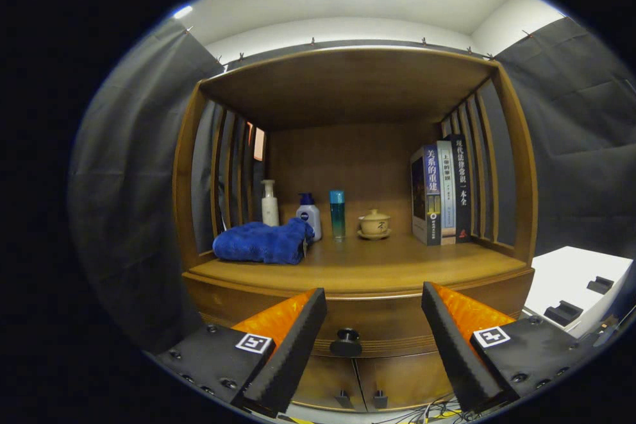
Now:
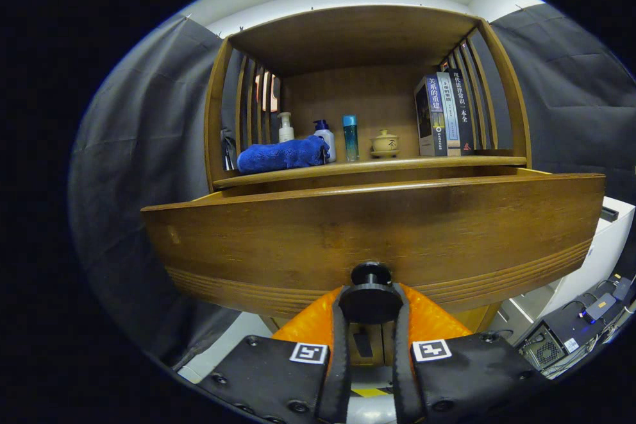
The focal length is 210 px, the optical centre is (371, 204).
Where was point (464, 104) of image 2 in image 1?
[465, 181]
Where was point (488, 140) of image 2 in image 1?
[488, 223]
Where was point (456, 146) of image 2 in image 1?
[451, 234]
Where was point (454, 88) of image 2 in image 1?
[456, 162]
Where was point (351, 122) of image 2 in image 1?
[338, 199]
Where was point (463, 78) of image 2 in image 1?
[466, 146]
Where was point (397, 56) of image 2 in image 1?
[394, 114]
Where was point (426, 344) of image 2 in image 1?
on the gripper
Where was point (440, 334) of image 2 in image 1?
on the gripper
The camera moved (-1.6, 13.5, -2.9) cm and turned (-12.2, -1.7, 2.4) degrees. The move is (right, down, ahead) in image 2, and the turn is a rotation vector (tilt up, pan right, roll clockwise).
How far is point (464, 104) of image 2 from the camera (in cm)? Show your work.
Same point in image 1: (465, 181)
Lens distortion: too large to triangulate
Depth ~ 43.5 cm
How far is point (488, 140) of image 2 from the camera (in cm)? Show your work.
Same point in image 1: (488, 223)
Lens distortion: too large to triangulate
Depth ~ 40.3 cm
